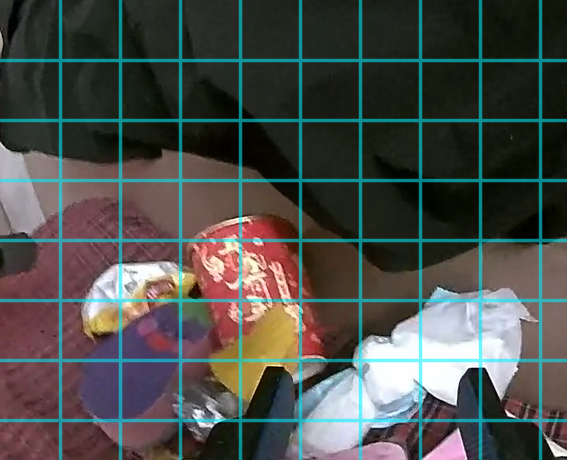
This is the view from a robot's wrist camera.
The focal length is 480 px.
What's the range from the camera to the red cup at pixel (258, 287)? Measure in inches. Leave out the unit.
9.8

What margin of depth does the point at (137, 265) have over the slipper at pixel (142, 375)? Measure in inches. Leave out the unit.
3.0

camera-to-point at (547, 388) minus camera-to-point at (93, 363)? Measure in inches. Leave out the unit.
-2.3

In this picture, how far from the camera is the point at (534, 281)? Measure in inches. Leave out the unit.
7.6

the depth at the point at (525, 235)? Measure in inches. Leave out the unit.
7.2

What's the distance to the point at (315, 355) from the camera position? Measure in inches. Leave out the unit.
9.3

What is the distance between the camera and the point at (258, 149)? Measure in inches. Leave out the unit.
8.6

